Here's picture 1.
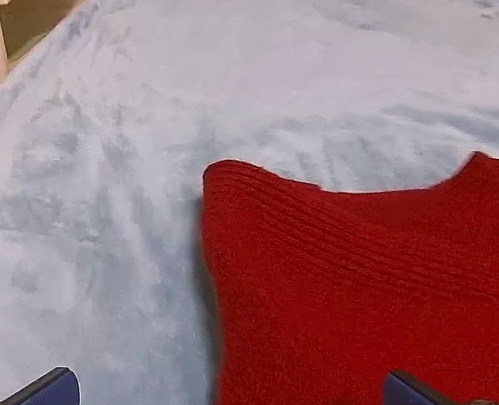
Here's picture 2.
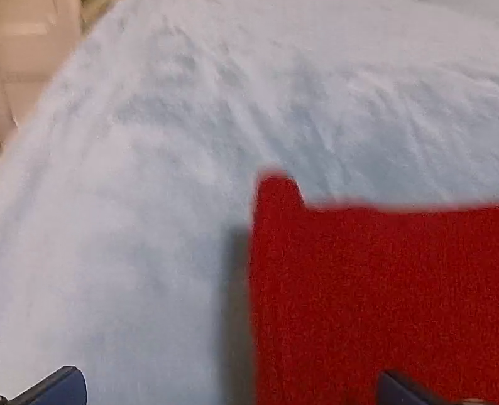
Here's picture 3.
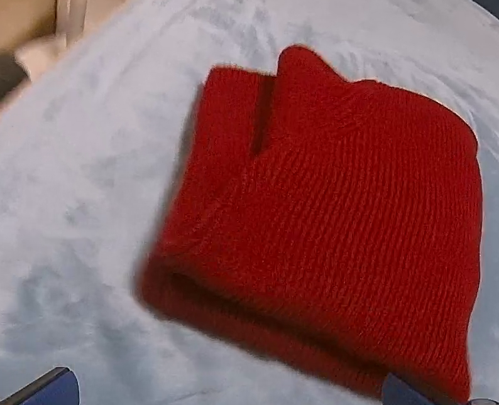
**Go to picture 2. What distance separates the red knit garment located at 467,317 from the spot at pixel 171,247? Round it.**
17 cm

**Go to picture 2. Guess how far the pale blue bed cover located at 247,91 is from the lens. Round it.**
41 cm

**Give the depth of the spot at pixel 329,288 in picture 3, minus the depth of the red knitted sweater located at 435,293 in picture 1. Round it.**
6 cm

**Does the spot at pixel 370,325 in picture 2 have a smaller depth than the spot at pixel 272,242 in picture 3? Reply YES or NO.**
YES

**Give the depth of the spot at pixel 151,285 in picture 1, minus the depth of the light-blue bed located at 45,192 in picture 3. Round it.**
-7 cm

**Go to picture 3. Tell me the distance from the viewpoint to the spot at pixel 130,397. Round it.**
26 cm

